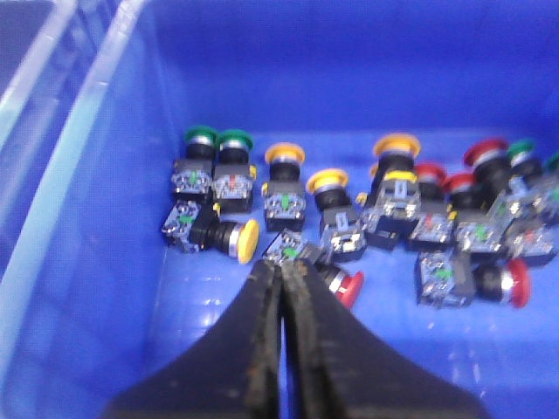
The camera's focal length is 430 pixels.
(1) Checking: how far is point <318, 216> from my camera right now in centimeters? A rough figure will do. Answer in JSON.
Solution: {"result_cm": 39}
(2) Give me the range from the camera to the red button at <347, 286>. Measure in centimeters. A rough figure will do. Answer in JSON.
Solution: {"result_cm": 33}
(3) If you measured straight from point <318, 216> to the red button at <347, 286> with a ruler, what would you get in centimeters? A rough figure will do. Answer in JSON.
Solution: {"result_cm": 8}
